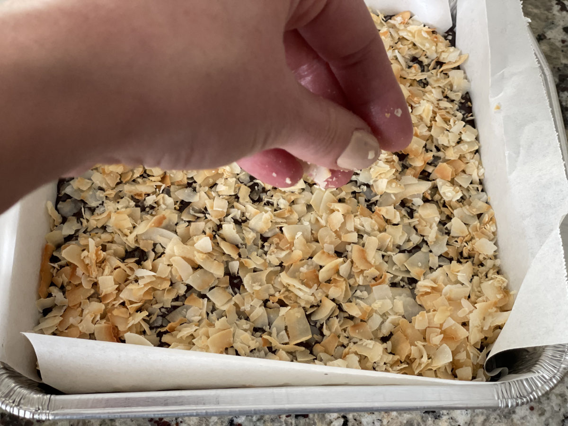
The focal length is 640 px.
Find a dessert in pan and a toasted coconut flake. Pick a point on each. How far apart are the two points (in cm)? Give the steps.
Dessert in pan: at (297, 247), depth ≈ 31.7 cm
Toasted coconut flake: at (297, 325), depth ≈ 29.7 cm
Gap across the image ≈ 3.5 cm
Depth gap = 31.7 - 29.7 = 2.0 cm
Straight-line distance = √(gap across the image² + depth gap²) = √(3.5² + 2.0²) = 4.0 cm
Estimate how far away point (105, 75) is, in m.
0.17
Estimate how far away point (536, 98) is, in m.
0.32
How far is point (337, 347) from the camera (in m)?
0.30
